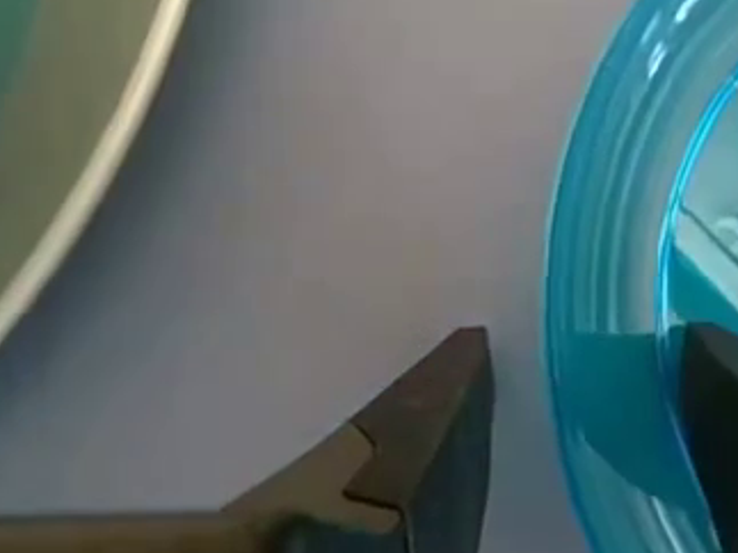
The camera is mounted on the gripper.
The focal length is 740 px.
the surface at (444, 357) depth estimate: 3.6 inches.
the surface at (734, 76) camera range: 4.1 inches.
Distance (the surface at (464, 273), the surface at (270, 163)): 1.3 inches.
depth of the surface at (174, 17): 4.4 inches.
